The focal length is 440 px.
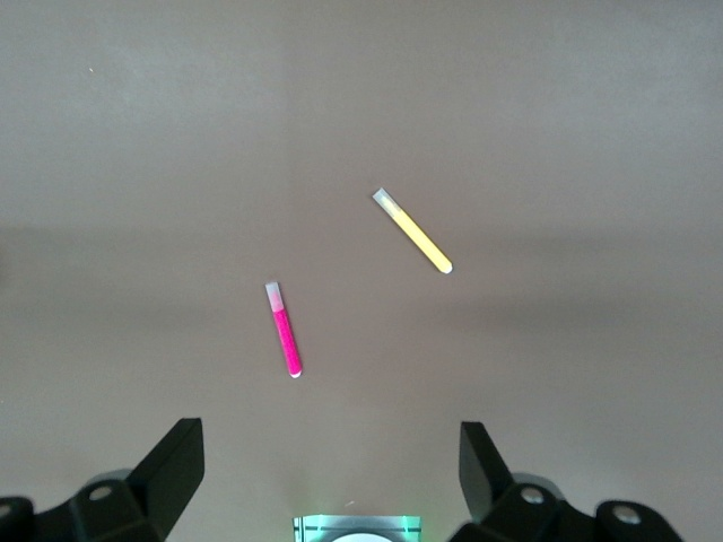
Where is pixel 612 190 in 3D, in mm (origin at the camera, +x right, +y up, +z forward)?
(294, 98, 514)

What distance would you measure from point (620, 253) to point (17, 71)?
2.402 feet

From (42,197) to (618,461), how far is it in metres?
0.849

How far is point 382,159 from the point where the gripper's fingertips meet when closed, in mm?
393

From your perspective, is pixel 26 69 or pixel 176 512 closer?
pixel 176 512

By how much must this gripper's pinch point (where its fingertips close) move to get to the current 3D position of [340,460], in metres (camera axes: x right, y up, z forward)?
(-0.024, -0.213, 0.470)

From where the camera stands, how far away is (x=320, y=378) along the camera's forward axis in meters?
0.593

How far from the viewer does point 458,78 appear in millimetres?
480

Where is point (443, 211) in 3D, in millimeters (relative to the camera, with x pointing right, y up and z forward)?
(95, 73, 524)

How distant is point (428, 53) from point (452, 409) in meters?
0.451

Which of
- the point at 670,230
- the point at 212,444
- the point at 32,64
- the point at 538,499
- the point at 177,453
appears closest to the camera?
the point at 538,499

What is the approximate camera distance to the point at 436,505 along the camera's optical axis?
0.657m

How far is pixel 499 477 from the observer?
0.115m

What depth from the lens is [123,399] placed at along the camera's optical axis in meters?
0.607

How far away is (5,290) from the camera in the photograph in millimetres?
560

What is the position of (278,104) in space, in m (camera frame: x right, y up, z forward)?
(-0.097, 0.189, 0.490)

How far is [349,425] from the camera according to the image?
615 mm

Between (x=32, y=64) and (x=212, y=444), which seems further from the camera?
(x=212, y=444)

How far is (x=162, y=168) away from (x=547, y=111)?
44.8cm

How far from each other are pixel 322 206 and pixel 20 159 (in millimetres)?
359

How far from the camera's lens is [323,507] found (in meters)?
0.661

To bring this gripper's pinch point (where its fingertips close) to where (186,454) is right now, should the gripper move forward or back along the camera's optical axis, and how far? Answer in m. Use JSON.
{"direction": "back", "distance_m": 0.028}

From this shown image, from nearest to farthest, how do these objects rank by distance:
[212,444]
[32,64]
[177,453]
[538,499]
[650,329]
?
1. [538,499]
2. [177,453]
3. [32,64]
4. [650,329]
5. [212,444]

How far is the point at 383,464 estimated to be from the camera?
2.082 ft

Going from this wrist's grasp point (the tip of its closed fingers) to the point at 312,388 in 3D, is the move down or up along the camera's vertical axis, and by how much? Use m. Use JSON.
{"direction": "down", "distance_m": 0.099}

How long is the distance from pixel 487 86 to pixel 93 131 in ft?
1.483
